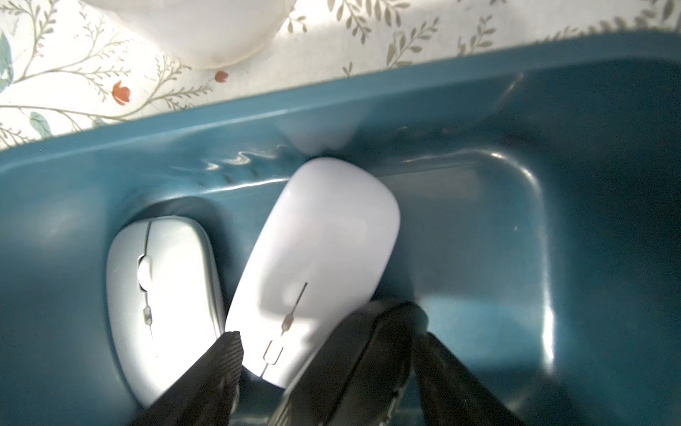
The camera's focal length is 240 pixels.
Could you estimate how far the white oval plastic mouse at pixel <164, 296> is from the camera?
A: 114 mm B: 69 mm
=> A: 114 mm
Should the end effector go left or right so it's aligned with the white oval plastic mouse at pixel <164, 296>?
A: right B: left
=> B: left
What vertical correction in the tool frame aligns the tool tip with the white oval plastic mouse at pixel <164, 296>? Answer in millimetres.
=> 2 mm up
